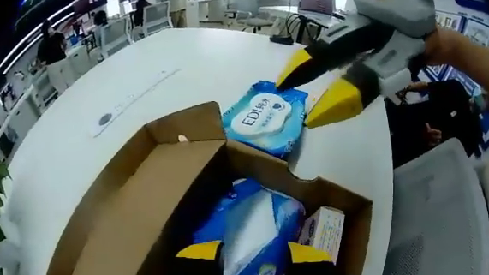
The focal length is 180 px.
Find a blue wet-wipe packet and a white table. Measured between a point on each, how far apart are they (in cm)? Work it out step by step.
Blue wet-wipe packet: pixel (265, 115), depth ≈ 26.2 cm
White table: pixel (144, 82), depth ≈ 38.7 cm
Gap in the image plane ≈ 34.5 cm
Depth gap = 38.7 - 26.2 = 12.5 cm
Distance = √(gap in the image plane² + depth gap²) = √(34.5² + 12.5²) = 36.7 cm
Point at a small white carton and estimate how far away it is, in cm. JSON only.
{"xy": [322, 232], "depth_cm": 14.7}
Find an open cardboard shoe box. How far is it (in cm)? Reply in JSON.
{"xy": [127, 219], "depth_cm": 14.2}
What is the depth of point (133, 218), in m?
0.140
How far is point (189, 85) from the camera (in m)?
0.377
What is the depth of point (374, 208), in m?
0.230
